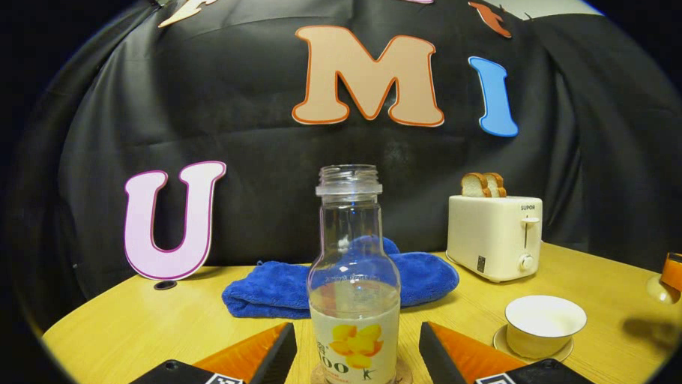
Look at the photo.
**Question:** please estimate depth for the folded blue towel at 270,291
(Unit: cm) Just the number.
**Answer:** 28.7

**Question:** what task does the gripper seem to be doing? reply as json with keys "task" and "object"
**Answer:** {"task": "reaching for or handling a bottle", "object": "clear bottle"}

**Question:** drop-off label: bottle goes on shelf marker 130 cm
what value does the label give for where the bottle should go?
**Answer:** 130 cm

**Question:** Tell me how far it is between the surface at 424,313 and the folded blue towel at 270,291. (Unit: cm) Just the number.
**Answer:** 20.8

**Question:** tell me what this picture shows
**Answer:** a gripper's view of a yellowish wooden table with an open clear bottle between its orange and black fingers, and a towel, toaster and cup around it in front of a black cloth hung with letters.

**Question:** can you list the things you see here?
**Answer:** there's a clear bottle, a blue towel, a toaster with bread, a white cup on a saucer, a glass with something orange at the edge, and some big cutout letters.

